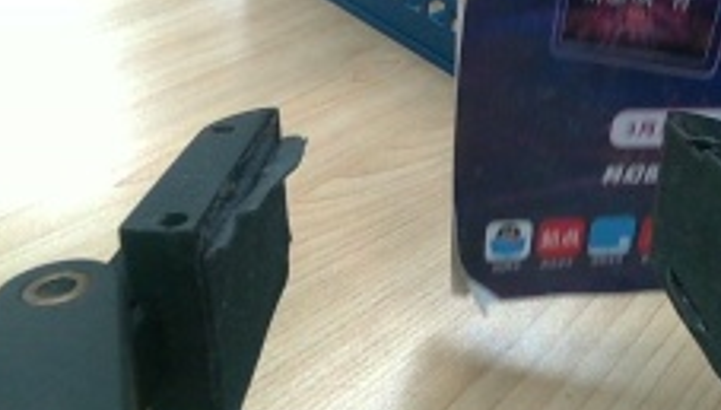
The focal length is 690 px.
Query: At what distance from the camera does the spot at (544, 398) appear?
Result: 0.217 meters
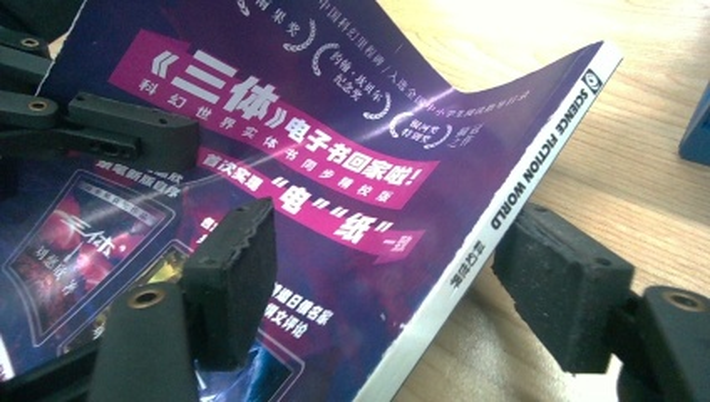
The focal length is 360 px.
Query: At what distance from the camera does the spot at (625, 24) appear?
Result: 0.158 meters
